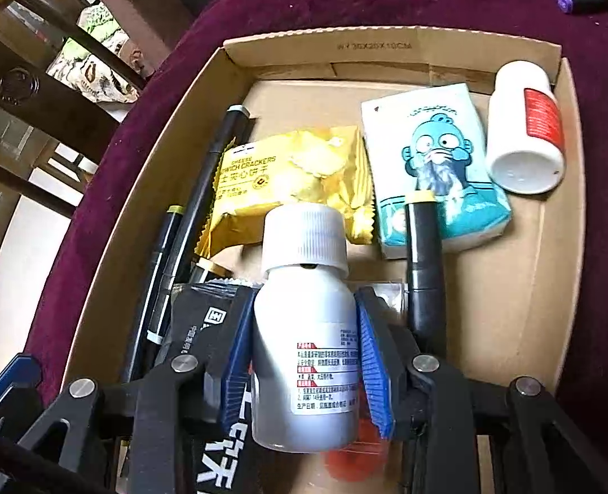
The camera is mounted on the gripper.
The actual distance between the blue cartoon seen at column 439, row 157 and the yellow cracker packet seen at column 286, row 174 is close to 6.3 cm.
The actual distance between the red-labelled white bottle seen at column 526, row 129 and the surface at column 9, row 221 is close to 313.9 cm.
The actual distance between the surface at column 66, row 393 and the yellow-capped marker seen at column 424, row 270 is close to 11.3 cm.
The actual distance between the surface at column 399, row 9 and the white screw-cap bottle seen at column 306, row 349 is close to 22.8 cm.
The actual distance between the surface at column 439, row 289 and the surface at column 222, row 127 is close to 15.0 cm.
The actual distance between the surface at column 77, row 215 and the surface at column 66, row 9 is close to 312.9 cm.
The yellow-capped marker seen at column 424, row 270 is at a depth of 11.4 cm.
